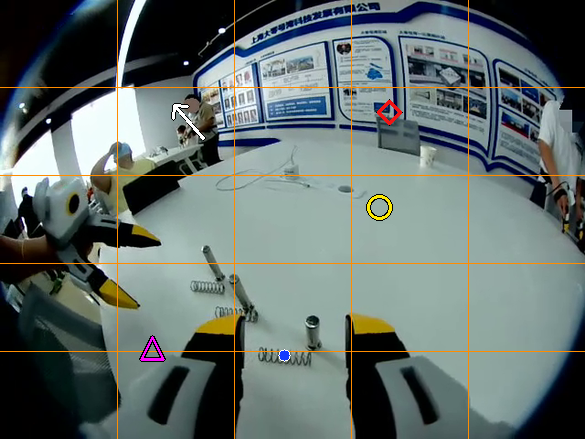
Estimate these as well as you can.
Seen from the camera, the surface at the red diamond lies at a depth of 159.1cm.
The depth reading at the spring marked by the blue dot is 16.3cm.
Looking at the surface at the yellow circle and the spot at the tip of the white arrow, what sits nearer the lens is the surface at the yellow circle.
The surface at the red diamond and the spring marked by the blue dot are 219.3cm apart.
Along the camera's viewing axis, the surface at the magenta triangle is 15.4cm out.
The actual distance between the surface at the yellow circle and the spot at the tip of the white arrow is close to 500.2cm.
